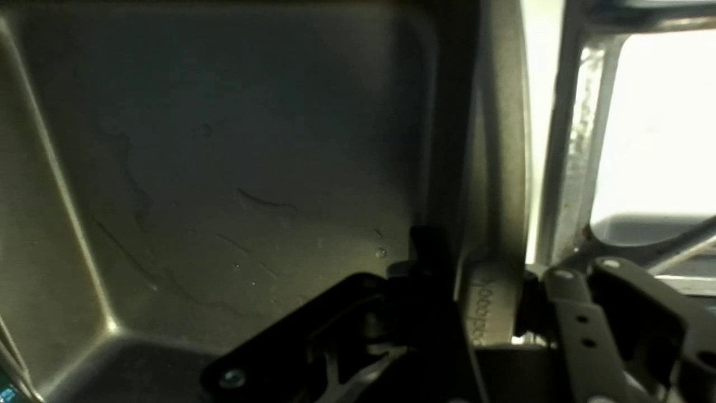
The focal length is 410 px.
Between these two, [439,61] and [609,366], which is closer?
[609,366]

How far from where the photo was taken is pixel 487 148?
11.0cm

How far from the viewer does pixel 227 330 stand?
0.743ft

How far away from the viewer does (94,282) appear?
22.7 centimetres

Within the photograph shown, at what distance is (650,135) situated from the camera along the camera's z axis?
0.178 meters

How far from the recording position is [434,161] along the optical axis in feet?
0.511

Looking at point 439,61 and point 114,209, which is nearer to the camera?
point 439,61

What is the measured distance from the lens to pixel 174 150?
181 mm

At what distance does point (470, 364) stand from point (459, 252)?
51 millimetres

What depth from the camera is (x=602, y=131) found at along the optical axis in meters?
0.158

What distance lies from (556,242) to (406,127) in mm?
81

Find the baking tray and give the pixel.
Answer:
(251, 129)

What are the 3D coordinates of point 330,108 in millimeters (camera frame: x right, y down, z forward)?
(-12, -37, 159)

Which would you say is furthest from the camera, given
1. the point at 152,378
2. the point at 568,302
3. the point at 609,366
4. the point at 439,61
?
the point at 152,378

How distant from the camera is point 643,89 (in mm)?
167

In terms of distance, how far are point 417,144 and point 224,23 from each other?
0.085 m

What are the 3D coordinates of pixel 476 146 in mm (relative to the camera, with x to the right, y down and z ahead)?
(31, -15, 111)

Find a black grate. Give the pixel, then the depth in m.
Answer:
(560, 156), 0.160 m

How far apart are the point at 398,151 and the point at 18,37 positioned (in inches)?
6.53
